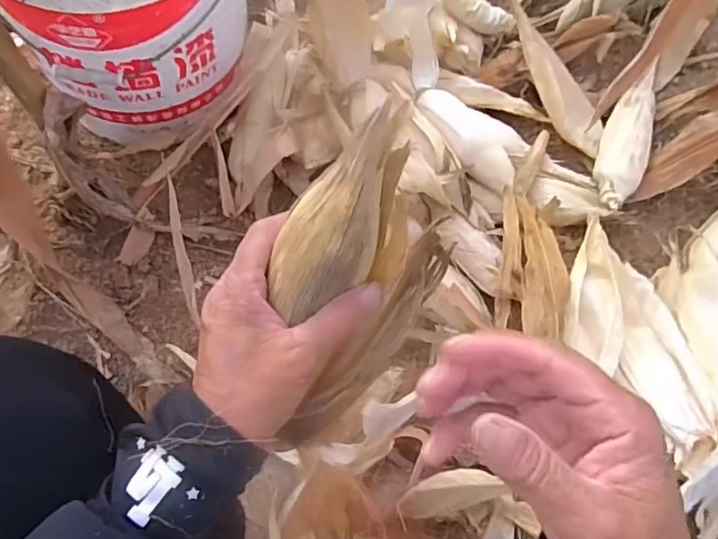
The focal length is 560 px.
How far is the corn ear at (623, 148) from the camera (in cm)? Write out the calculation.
Edge pixels: (649, 70), (614, 210)
Physical span ≈ 18.4 cm
Span in the image = sqrt((649 - 614)^2 + (210 - 70)^2) = 144 px
Distance from the camera = focal length * physical span / span in the image = 560 * 18.4 / 144 = 71.6 cm
